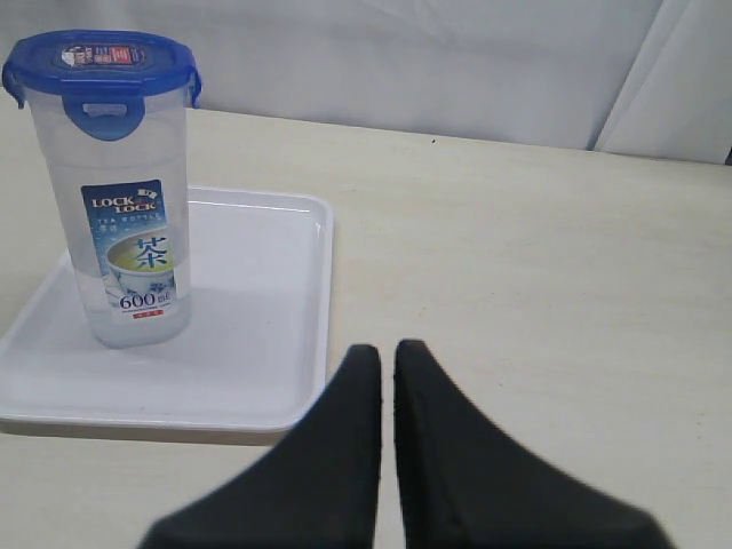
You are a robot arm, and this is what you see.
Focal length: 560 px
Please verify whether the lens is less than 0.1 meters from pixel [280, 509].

yes

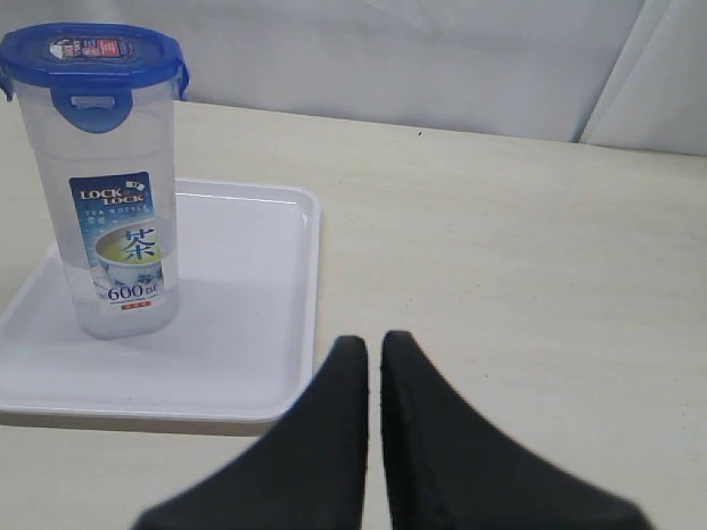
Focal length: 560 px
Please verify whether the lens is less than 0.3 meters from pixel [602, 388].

no

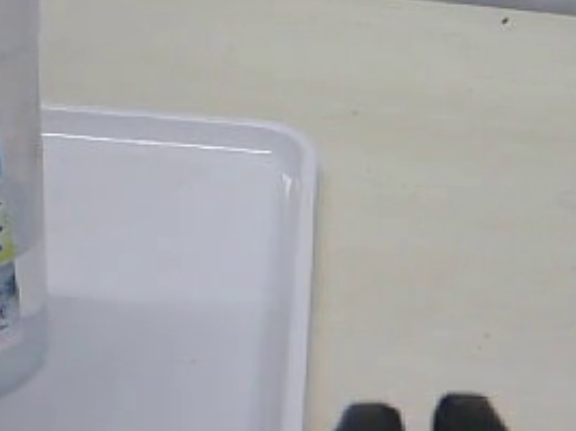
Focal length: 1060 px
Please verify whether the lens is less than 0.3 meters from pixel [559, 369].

no

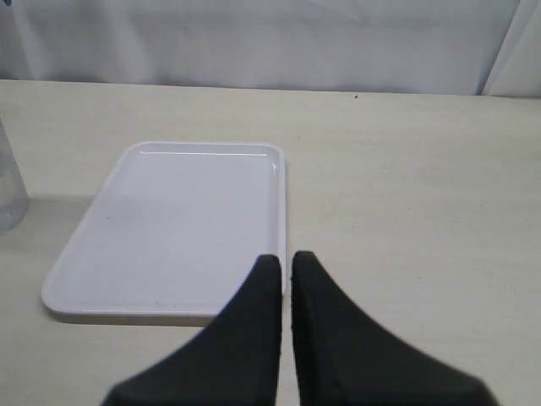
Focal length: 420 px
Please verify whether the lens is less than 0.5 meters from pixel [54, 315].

yes

